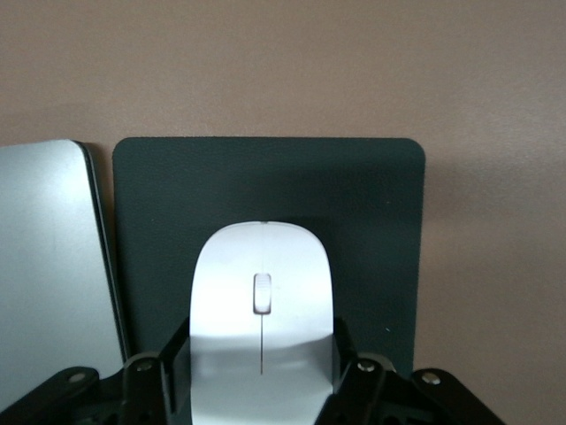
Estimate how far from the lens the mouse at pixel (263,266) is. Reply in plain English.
Its depth is about 5.4 inches.
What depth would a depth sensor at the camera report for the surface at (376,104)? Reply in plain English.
Roughly 6.8 inches.
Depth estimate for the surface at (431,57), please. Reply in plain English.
It's about 6.7 inches away.
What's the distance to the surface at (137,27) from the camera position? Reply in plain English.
Looks like 6.8 inches.
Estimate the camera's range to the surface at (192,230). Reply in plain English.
Its depth is about 7.2 inches.
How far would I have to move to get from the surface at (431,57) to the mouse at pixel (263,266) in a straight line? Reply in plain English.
My estimate is 5.2 inches.
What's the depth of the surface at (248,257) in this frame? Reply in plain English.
5.4 inches, roughly.
